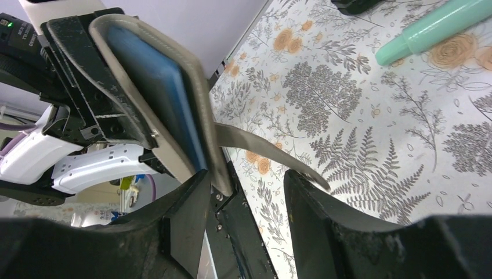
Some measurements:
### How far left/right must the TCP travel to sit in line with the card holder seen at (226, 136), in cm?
Left: 1.1 centimetres.

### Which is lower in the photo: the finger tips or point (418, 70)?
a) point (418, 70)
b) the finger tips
b

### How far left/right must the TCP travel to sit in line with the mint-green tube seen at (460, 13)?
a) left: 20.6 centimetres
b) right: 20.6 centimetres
b

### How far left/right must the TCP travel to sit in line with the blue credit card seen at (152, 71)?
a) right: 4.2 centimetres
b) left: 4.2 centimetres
b

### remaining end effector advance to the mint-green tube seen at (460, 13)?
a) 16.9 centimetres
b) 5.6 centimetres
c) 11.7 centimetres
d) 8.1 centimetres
a

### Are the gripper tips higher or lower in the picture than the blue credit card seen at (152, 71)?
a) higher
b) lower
b

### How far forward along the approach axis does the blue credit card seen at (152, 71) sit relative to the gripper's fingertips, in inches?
0.5 inches.

